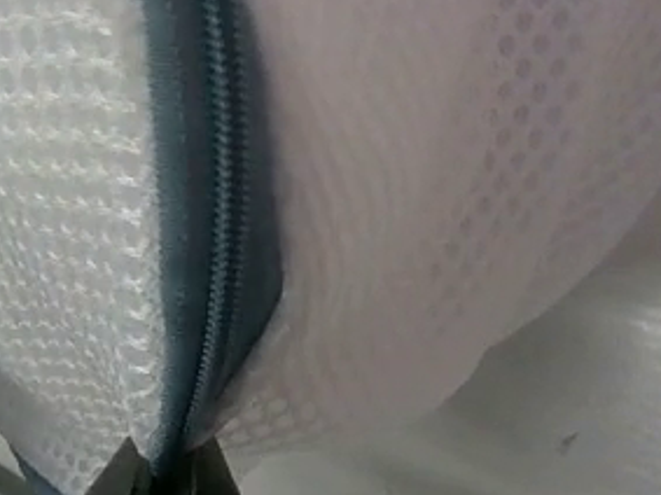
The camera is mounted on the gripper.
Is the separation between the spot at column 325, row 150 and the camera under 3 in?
No
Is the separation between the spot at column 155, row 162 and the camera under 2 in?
No
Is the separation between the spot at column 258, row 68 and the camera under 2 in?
No
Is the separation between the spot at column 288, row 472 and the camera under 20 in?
Yes
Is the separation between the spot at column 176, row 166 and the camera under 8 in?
Yes
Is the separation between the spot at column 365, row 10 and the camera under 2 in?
No
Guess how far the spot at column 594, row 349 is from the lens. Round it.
8 in
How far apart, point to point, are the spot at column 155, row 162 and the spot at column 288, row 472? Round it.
8 in
